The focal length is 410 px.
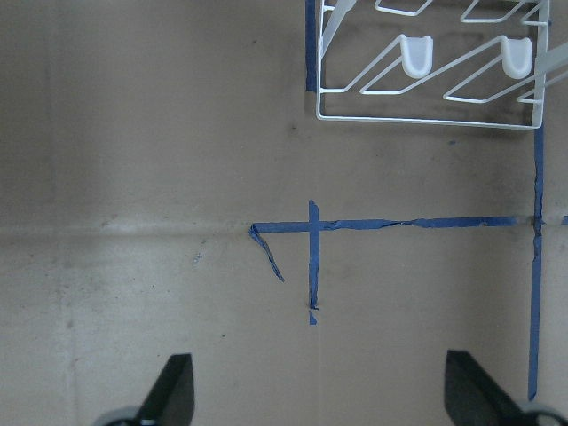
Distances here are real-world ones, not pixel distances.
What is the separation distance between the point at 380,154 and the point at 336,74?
9.1 centimetres

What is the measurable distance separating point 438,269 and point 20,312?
42.5 cm

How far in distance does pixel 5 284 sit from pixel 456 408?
0.42 metres

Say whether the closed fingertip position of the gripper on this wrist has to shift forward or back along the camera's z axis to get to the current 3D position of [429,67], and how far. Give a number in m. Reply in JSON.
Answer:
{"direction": "forward", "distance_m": 0.095}

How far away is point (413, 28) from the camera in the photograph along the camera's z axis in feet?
1.36

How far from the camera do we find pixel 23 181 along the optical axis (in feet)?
1.30

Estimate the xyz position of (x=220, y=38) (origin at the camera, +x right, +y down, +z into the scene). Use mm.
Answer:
(-64, -170, 402)

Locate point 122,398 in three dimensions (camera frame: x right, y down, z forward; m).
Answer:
(-0.166, 0.188, 0.418)

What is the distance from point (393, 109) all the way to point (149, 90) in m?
0.24

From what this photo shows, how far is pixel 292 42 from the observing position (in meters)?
0.41

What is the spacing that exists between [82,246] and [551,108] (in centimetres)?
49.9

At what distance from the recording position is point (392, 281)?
0.43 meters

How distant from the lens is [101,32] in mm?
393

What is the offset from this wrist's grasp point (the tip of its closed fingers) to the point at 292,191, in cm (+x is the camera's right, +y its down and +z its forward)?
(-0.5, -8.0, 25.8)

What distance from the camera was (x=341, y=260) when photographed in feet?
1.40

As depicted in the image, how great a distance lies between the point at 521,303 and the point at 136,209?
1.362ft

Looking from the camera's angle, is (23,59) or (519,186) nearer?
(23,59)

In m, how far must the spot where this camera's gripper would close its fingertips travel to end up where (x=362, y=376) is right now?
0.31

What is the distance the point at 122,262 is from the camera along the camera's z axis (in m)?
0.41

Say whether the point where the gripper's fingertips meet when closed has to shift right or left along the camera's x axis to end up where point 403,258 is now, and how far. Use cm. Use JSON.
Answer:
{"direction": "right", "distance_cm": 11.1}

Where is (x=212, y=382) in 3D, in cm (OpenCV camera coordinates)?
(-7.5, 17.5, 42.4)

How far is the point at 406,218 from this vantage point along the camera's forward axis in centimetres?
42.8

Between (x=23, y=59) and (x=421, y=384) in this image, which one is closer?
(x=23, y=59)

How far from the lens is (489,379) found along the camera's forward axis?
123 mm
